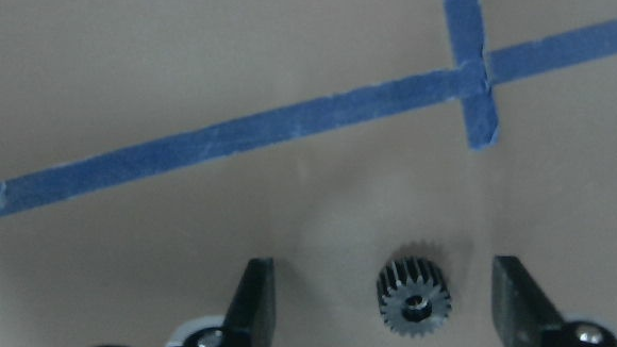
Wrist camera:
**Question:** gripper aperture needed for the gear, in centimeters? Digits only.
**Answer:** 2.1

